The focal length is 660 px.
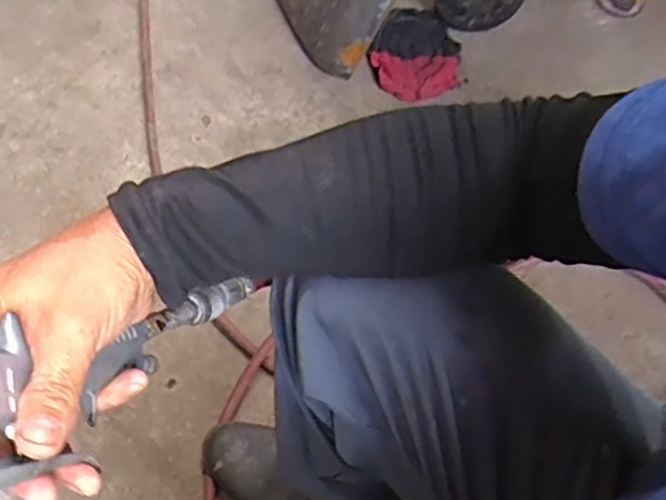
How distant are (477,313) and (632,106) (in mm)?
136

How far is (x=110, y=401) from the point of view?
30.5 cm

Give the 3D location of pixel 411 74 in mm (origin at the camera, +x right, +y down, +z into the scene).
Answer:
(104, -238, 978)

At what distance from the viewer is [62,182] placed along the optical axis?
85.2 cm

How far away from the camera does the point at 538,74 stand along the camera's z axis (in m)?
1.137

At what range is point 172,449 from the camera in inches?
28.66

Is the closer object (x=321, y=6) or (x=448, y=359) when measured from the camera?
(x=448, y=359)

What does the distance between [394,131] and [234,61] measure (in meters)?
0.700

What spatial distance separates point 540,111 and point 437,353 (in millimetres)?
135

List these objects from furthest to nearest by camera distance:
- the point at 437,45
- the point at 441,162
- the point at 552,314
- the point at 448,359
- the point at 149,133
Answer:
the point at 437,45 → the point at 149,133 → the point at 552,314 → the point at 448,359 → the point at 441,162

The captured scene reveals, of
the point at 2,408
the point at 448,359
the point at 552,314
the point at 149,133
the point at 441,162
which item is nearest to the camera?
the point at 2,408

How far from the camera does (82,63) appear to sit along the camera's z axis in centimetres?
92.3

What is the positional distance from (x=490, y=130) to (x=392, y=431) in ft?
0.602

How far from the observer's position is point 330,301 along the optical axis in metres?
0.378

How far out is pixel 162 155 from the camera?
894mm

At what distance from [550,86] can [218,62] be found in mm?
560

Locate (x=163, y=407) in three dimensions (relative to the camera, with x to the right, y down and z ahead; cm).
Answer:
(-20.2, 18.7, 74.6)

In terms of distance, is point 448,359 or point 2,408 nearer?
point 2,408

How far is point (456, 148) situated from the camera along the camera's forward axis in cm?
32.1

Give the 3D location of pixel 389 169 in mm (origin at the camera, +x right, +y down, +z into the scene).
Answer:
(25, -36, 319)

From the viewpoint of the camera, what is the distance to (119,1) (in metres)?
0.976

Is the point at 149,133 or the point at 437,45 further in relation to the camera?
the point at 437,45
